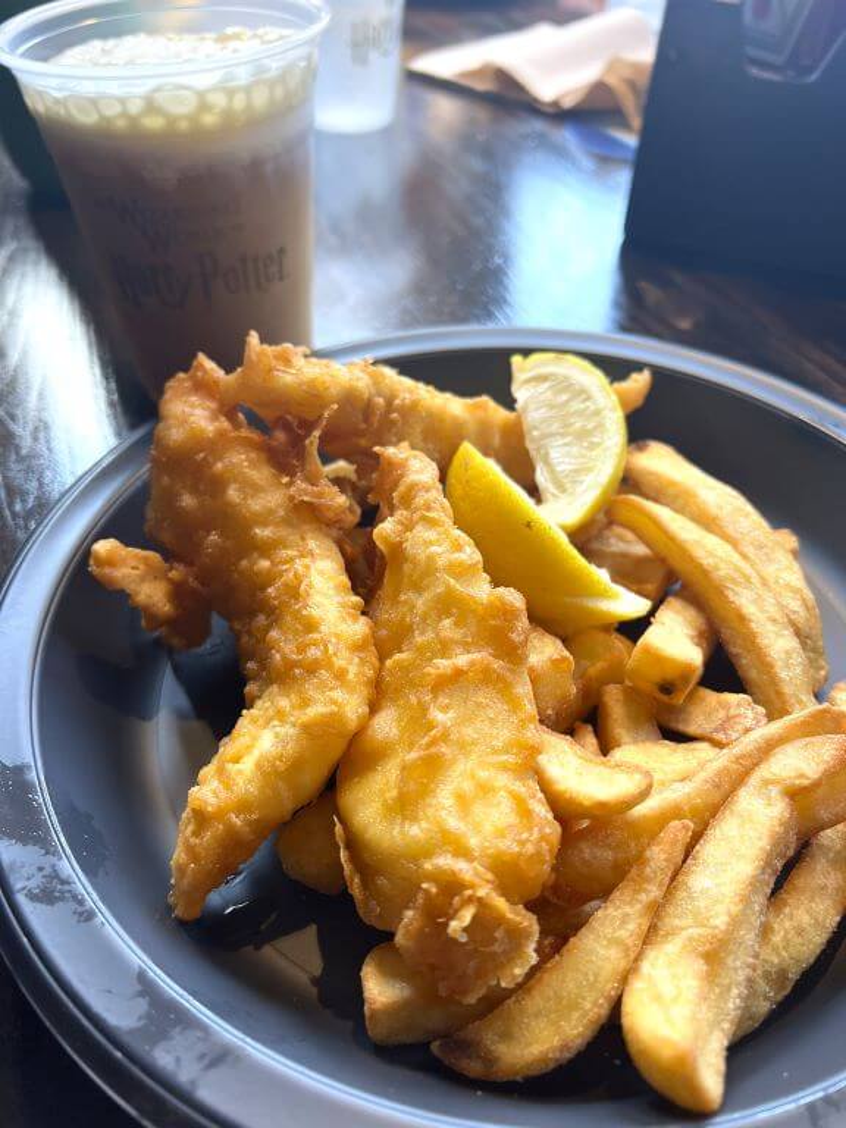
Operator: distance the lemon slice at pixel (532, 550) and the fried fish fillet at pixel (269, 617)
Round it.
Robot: 0.07 m
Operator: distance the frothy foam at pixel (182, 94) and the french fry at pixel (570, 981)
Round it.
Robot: 0.26 m
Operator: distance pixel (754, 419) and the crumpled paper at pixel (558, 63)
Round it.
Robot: 0.39 m
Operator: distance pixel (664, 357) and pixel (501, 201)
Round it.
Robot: 0.23 m
